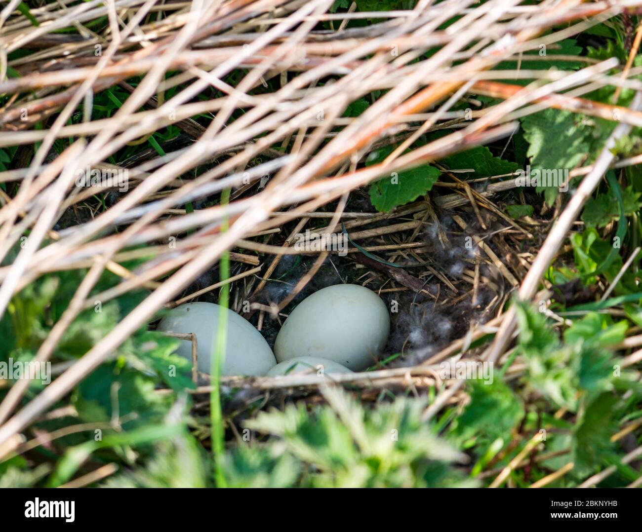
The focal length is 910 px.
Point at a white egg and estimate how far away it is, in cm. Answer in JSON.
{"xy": [205, 331], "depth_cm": 41.8}
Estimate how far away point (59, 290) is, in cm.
33.6
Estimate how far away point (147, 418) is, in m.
0.332
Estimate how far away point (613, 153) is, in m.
0.378
